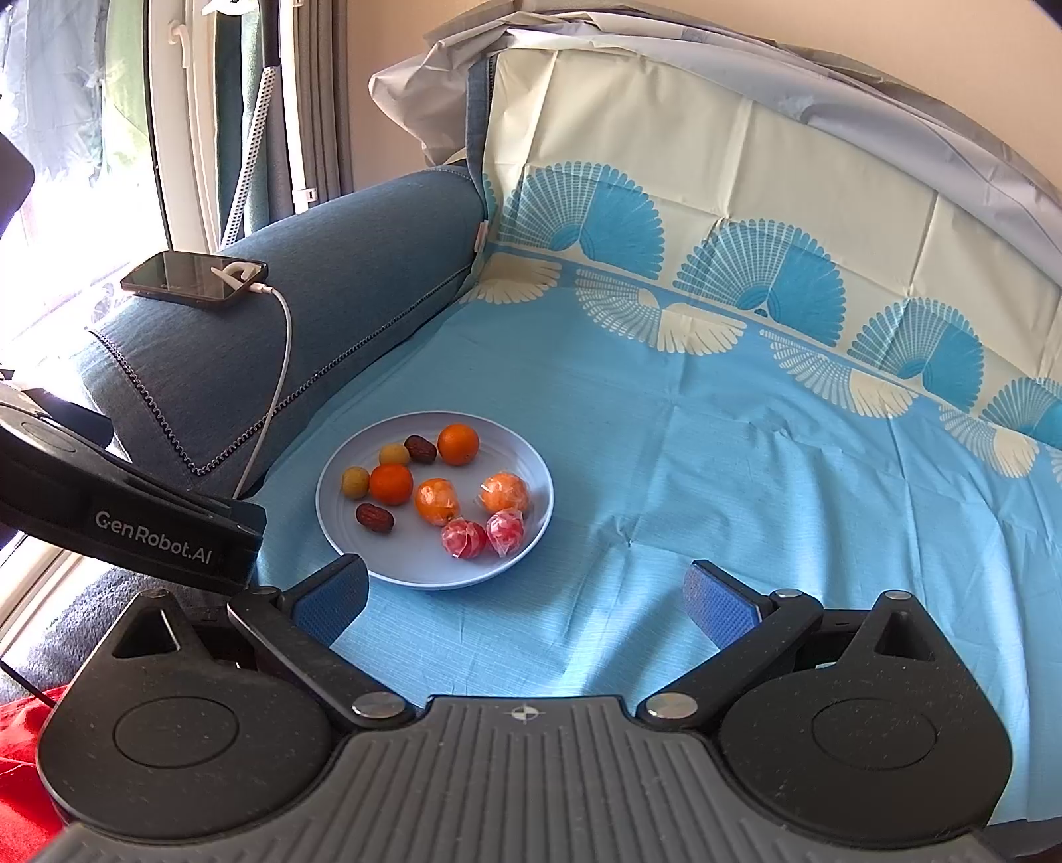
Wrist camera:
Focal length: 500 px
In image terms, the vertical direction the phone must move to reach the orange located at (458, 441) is down.
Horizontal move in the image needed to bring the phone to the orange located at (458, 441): right.
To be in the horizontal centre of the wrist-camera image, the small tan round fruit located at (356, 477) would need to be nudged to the right.
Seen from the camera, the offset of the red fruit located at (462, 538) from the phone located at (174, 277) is 295 mm to the right, 234 mm down and 4 mm back.
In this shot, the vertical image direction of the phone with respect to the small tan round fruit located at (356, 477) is up.
